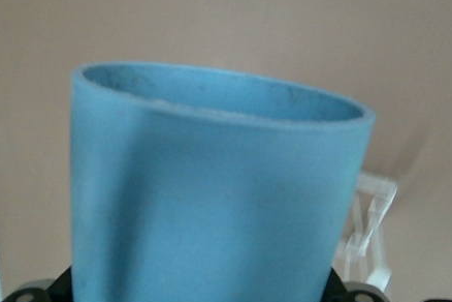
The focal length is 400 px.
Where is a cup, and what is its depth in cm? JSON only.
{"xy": [214, 177], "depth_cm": 10.4}
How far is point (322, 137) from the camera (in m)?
0.112
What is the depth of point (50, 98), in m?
0.582
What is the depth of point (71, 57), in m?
0.540
